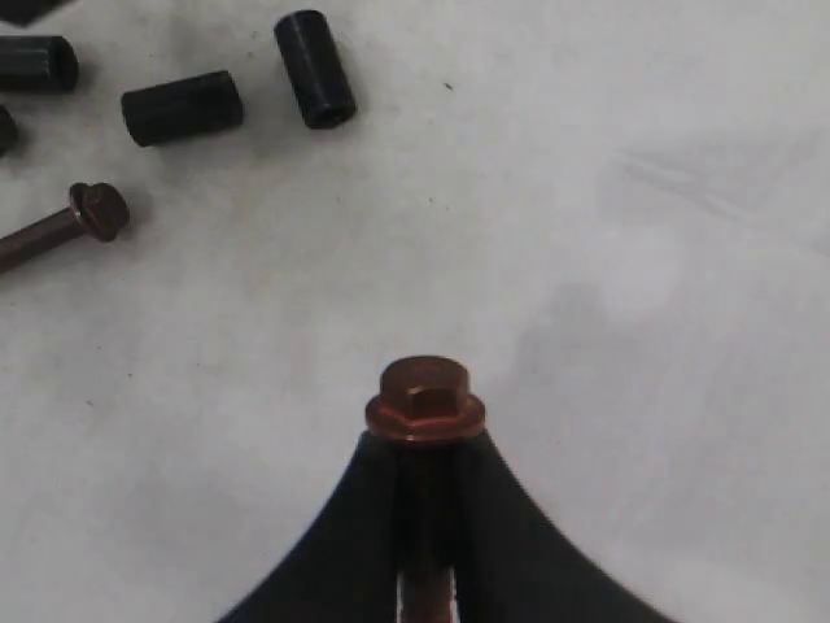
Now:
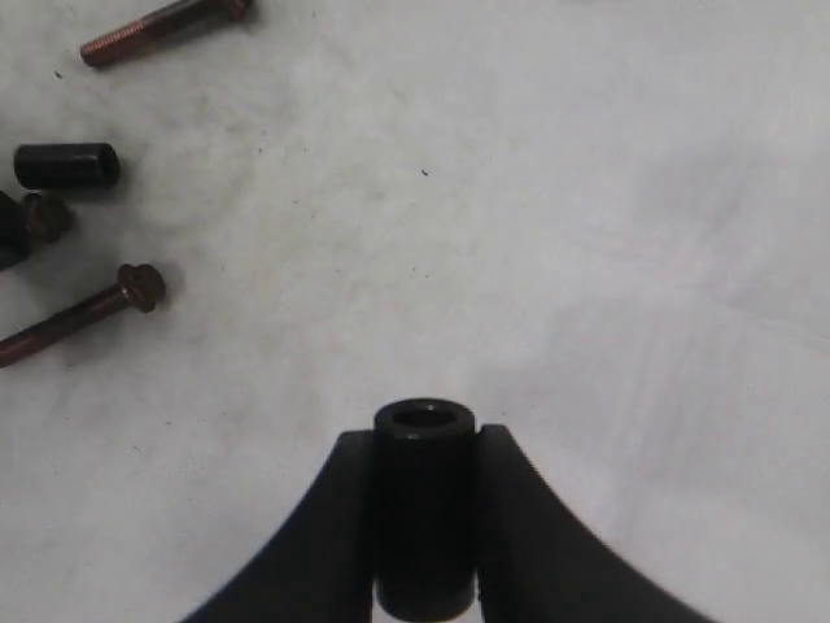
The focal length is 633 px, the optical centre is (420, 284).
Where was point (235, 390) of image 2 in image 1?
[211, 337]
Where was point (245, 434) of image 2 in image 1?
[223, 390]
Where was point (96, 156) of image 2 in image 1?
[47, 51]
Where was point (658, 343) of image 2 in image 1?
[720, 292]
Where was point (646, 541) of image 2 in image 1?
[704, 528]
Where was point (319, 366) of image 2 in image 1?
[314, 312]
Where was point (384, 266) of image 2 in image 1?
[394, 195]
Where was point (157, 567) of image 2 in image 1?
[110, 550]
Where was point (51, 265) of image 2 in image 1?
out of view
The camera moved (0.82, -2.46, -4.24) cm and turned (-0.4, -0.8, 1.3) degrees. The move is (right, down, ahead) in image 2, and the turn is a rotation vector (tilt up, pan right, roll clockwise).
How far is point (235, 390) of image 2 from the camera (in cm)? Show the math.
In image 1: (211, 337)
Lens distortion: small
Corrected for the turn = (211, 337) rotated by (0.4, 0.8, -1.3) degrees = (222, 337)
Disparity in y = 337 − 390 = -53 px
Pixels from centre = 337 − 284 = 53 px
Depth = (focal length × move down − pixels from centre × move ahead) / disparity = (633 × (-2.46) − 53 × (-4.24)) / (-53) = (-1557.18 − (-224.72)) / (-53) = -1332.46 / (-53) = 25.1 cm
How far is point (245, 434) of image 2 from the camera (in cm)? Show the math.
In image 1: (223, 390)
Lens distortion: small
Corrected for the turn = (223, 390) rotated by (0.4, 0.8, -1.3) degrees = (235, 389)
Disparity in y = 389 − 434 = -45 px
Pixels from centre = 389 − 284 = 105 px
Depth = (focal length × move down − pixels from centre × move ahead) / disparity = (633 × (-2.46) − 105 × (-4.24)) / (-45) = (-1557.18 − (-445.2)) / (-45) = -1111.98 / (-45) = 24.7 cm
